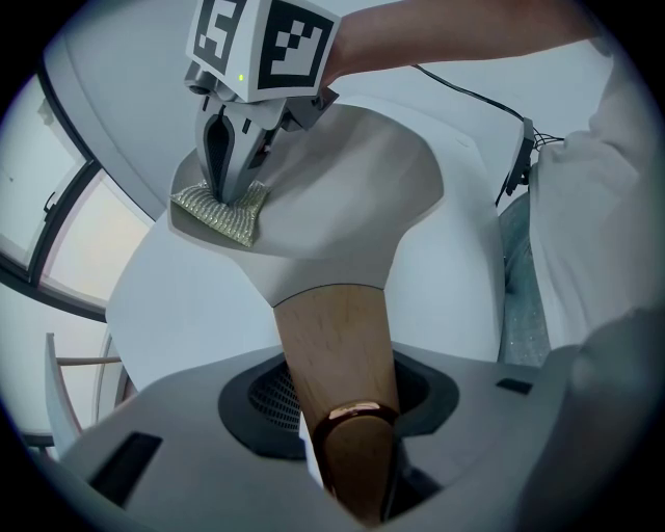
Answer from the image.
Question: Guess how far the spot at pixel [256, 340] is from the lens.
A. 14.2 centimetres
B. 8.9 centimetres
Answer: A

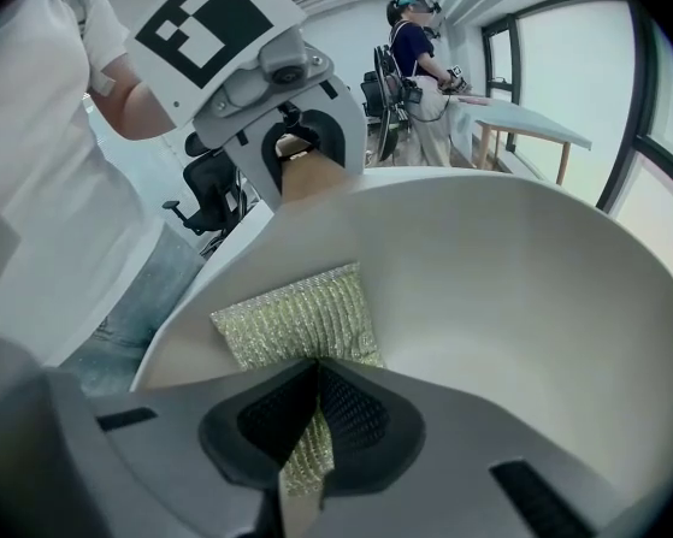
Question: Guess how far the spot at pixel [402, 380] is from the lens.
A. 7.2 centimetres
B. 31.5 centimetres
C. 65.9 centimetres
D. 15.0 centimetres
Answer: A

